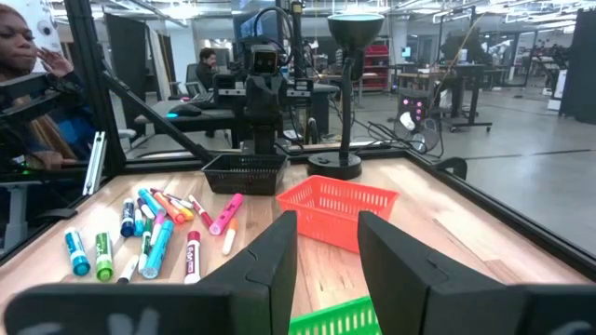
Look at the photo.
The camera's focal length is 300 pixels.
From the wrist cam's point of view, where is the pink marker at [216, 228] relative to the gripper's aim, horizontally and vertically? 13.6 cm to the left and 19.0 cm down.
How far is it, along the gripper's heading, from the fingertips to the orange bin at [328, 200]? 37.3 cm.
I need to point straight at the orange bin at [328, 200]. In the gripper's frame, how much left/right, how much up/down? 3.9 cm to the right and 17.8 cm down.
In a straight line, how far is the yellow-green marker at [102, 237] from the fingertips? 43.4 cm.
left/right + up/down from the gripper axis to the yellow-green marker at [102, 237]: 28.8 cm to the left and 18.4 cm down.
